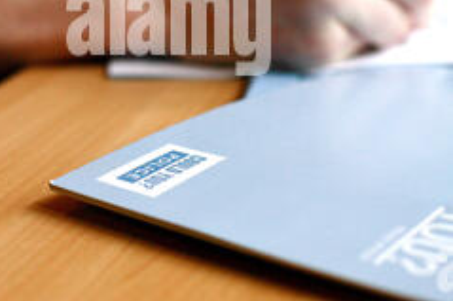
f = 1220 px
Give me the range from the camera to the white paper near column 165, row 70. The camera is separated from the white paper near column 165, row 70 by 60 cm.
